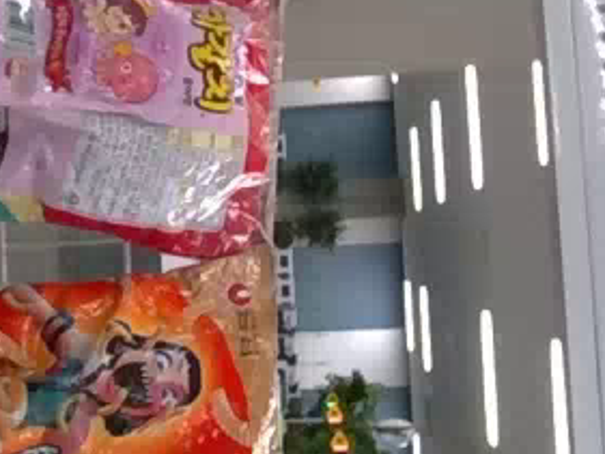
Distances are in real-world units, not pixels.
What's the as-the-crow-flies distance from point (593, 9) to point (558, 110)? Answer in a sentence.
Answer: Measured in 3D, the distance from point (593, 9) to point (558, 110) is 2.3 in.
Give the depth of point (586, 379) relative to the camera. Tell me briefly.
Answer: The z-distance from the camera to point (586, 379) is 19.1 in.
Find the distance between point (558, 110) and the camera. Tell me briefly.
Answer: From the lens, point (558, 110) is about 19.1 in away.
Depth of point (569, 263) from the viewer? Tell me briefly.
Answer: From the lens, point (569, 263) is about 19.2 in away.
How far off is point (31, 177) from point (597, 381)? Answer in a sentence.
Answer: A string stretched from point (597, 381) to point (31, 177) would measure 12.8 in.
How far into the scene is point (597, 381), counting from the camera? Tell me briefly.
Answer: Point (597, 381) sits 19.2 in from the camera.
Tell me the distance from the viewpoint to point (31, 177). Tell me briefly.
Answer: In camera coordinates, point (31, 177) has a depth of 16.7 in.
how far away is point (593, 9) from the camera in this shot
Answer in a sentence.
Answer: Seen from the camera, point (593, 9) lies at a depth of 19.2 in.
